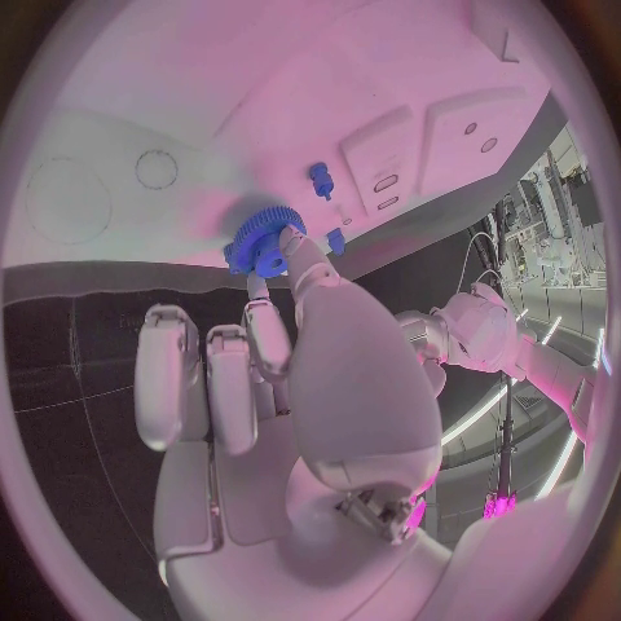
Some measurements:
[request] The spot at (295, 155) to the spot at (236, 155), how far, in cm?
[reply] 3.6 centimetres.
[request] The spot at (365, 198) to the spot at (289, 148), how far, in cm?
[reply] 9.2 centimetres.
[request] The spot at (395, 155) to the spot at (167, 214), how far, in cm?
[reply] 16.6 centimetres.
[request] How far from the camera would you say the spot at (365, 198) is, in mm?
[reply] 148 millimetres.
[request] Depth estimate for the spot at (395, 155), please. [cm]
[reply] 10.2 centimetres.
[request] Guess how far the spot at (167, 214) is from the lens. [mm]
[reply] 88 millimetres.
